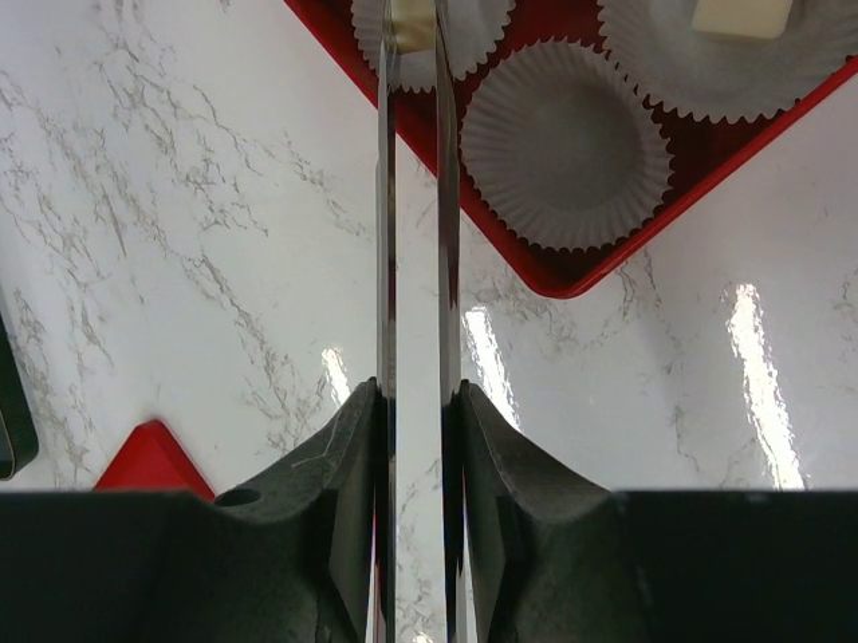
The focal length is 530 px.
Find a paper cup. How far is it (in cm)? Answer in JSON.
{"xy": [565, 153], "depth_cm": 20.8}
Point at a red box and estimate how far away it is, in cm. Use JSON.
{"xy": [707, 150], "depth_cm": 17.4}
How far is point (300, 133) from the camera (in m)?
0.28
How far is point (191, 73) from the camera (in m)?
0.30
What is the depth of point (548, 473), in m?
0.08
